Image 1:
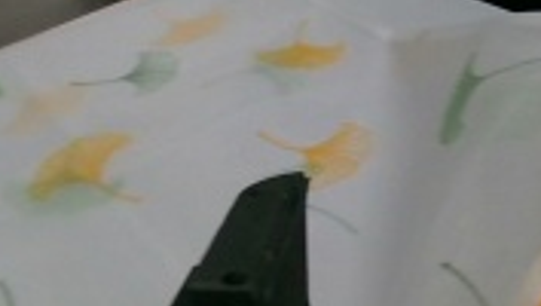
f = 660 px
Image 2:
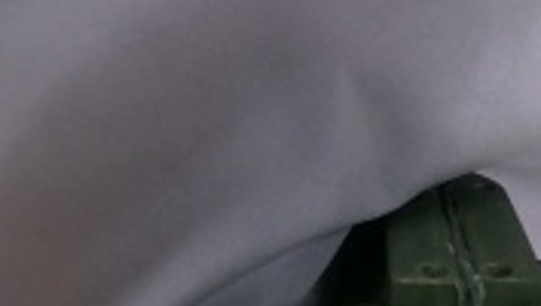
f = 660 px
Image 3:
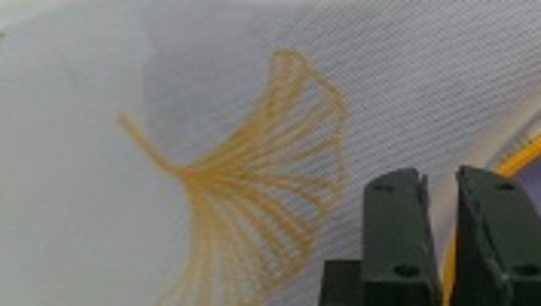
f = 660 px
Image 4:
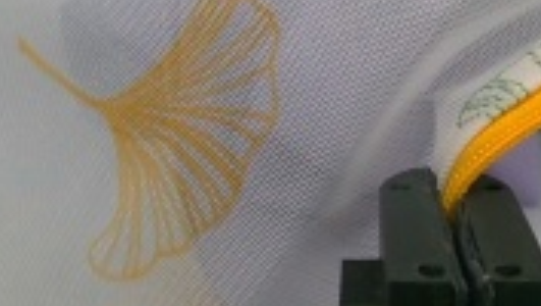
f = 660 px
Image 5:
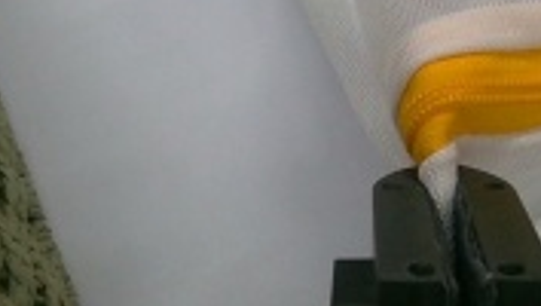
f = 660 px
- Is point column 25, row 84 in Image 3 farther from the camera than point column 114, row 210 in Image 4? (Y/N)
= Y.
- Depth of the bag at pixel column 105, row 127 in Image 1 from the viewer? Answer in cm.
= 37.1
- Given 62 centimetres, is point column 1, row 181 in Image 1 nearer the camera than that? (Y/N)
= Y.
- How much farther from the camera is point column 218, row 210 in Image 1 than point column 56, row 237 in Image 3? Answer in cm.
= 9.0
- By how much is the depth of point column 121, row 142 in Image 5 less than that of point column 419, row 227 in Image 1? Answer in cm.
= 8.9
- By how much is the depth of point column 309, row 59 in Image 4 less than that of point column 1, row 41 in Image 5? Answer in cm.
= 6.6
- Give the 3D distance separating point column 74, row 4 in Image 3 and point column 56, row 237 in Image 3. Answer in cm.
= 12.8
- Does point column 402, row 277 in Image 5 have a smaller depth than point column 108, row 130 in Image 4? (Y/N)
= Y.
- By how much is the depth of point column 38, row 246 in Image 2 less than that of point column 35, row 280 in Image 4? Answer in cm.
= 8.9
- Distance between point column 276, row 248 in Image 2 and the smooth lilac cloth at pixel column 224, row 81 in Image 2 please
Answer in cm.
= 2.3
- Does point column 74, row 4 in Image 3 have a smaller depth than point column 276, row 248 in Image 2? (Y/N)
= N.
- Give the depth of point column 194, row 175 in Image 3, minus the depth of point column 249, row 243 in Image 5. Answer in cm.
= 6.6
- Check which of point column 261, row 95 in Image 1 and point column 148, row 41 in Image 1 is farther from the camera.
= point column 148, row 41 in Image 1
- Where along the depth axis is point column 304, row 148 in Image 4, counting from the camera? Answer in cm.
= 15.9
